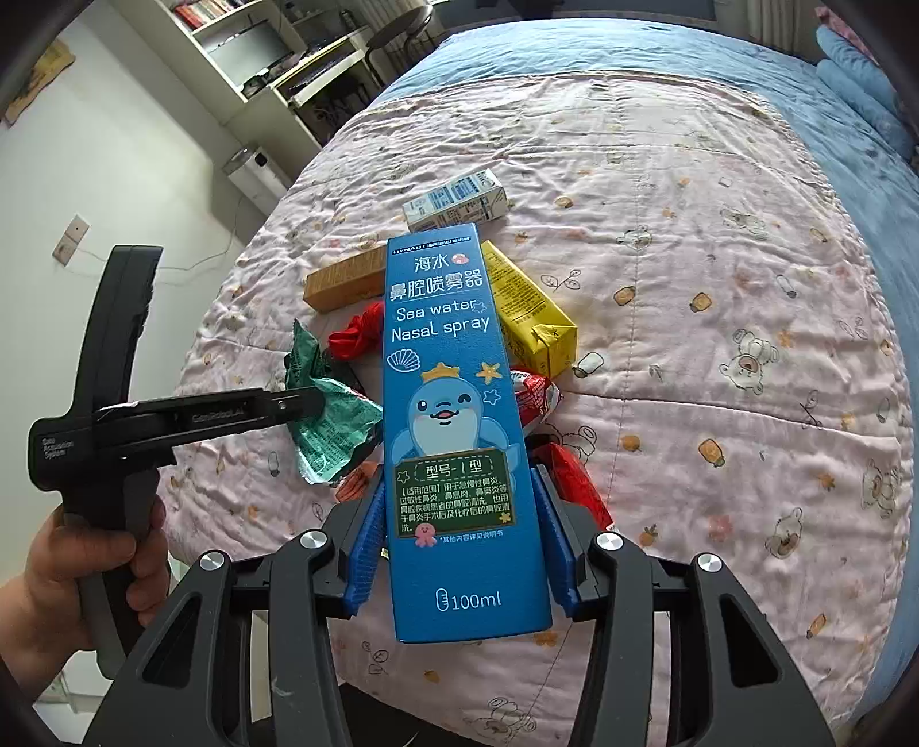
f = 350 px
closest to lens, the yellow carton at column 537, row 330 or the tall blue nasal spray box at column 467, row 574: The tall blue nasal spray box.
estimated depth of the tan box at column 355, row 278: 34.3 cm.
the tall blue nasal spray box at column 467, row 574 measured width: 4.5 cm.
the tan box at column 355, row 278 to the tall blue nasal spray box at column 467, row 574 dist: 32.0 cm.
